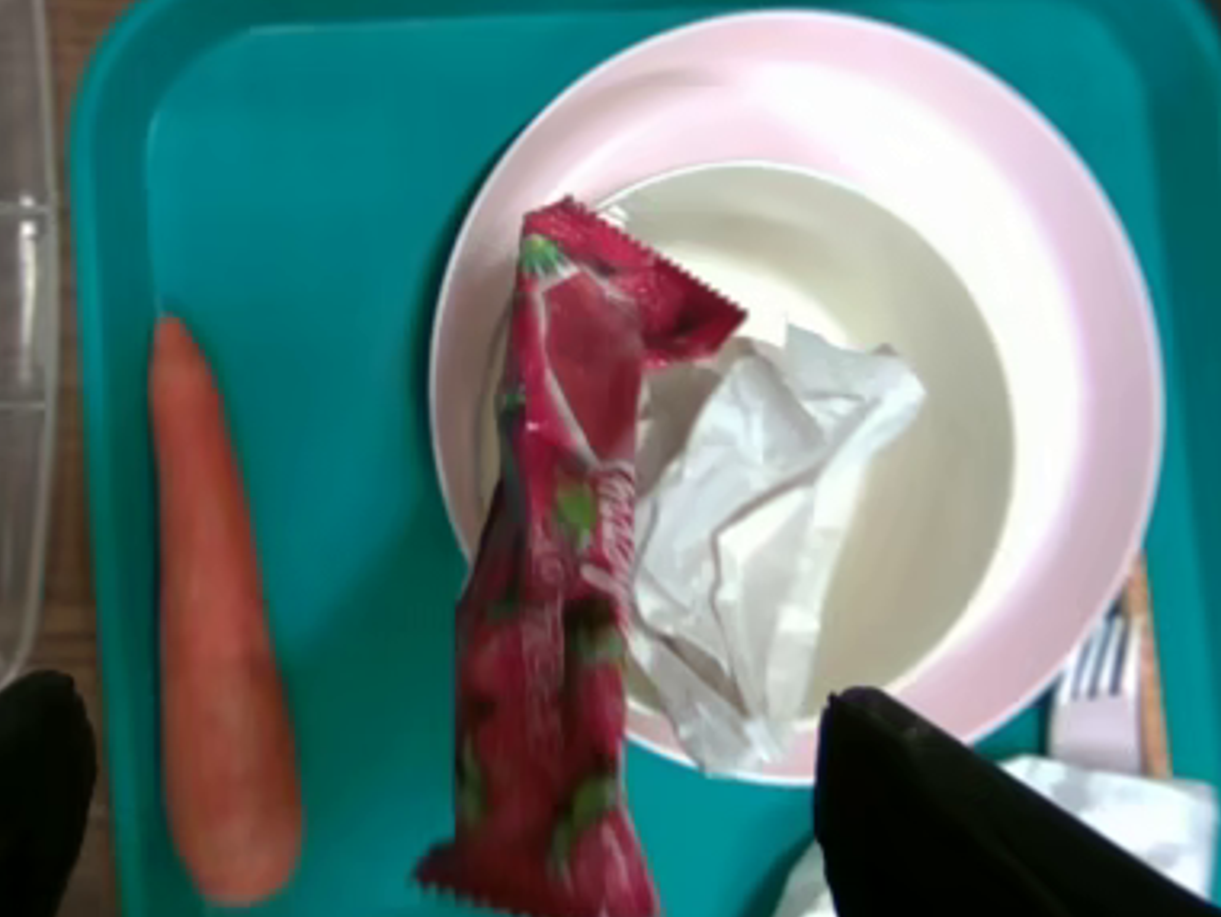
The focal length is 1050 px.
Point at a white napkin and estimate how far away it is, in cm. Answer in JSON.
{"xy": [764, 421], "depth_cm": 19.3}
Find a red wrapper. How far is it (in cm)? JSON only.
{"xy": [616, 319], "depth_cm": 19.5}
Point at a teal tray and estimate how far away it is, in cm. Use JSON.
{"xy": [315, 84], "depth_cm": 26.0}
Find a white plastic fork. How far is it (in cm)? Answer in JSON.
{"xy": [1091, 739], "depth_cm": 27.0}
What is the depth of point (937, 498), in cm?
23.9
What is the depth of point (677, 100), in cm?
25.7
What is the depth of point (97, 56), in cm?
24.2
